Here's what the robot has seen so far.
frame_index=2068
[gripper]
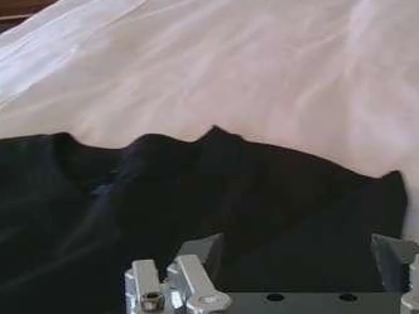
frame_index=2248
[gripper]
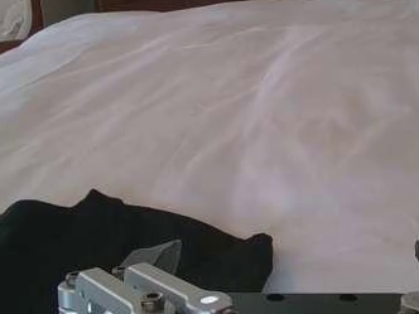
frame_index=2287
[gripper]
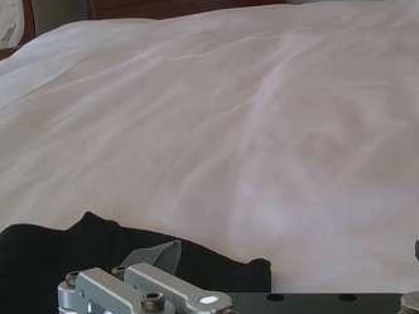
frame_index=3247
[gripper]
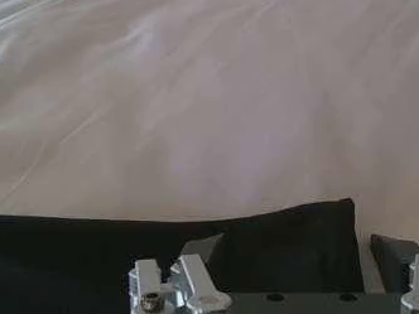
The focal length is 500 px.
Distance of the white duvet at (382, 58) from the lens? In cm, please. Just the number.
29.7
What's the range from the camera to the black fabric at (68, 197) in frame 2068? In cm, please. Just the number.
41.3
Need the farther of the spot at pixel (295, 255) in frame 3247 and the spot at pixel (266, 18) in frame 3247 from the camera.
spot at pixel (266, 18) in frame 3247
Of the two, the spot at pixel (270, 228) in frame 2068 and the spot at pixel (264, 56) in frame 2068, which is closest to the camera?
spot at pixel (270, 228) in frame 2068
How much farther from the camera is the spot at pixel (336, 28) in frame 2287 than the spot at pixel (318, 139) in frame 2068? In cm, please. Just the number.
54.8
